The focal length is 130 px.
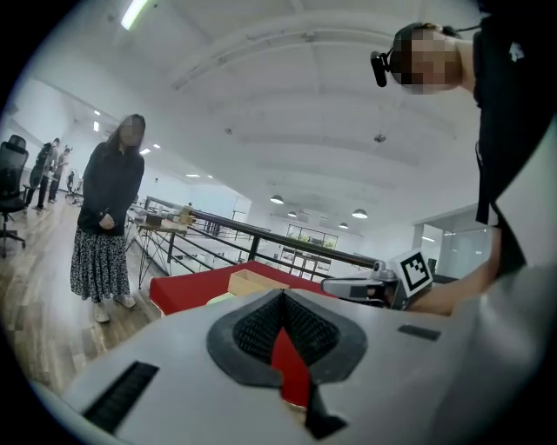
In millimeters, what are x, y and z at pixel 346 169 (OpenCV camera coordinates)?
(2031, -1574, 3569)

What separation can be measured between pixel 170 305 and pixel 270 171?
5.133 m

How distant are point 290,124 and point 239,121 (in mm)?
1362

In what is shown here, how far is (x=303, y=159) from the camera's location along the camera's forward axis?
381.2cm

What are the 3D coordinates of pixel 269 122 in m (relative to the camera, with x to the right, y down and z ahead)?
(-0.251, -2.487, 2.804)

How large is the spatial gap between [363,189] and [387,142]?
6.514 feet

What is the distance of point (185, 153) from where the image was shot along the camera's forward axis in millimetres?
2777

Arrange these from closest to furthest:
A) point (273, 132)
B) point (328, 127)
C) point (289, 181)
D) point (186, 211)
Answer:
point (186, 211) → point (328, 127) → point (273, 132) → point (289, 181)

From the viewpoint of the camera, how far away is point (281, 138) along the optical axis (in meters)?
3.267

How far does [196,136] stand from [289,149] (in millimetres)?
2646

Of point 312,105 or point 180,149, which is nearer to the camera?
point 312,105

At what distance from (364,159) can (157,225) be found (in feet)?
14.579

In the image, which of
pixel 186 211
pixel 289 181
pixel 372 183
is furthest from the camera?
pixel 289 181

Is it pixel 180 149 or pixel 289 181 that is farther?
pixel 289 181

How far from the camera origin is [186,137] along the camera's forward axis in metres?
2.589

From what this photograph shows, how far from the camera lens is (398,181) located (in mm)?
3044

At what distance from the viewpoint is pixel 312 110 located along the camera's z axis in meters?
2.227

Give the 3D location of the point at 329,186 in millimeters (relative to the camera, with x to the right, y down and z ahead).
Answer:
(1842, -1312, 4593)

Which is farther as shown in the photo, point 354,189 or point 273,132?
point 354,189

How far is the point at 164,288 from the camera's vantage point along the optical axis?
0.352m

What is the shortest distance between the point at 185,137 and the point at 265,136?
2141mm

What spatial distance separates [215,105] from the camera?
8.090 feet

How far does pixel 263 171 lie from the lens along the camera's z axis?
16.616 feet
